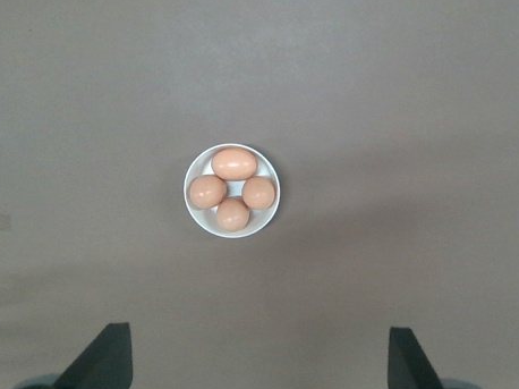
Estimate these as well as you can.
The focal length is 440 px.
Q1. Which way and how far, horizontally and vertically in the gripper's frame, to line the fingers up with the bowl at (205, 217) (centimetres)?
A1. 9.6 left, then 3.8 down

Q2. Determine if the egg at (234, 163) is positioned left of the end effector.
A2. yep

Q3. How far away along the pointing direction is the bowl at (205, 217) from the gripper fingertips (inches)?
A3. 15.5

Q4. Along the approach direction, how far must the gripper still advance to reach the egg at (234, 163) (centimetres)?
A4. 38.6

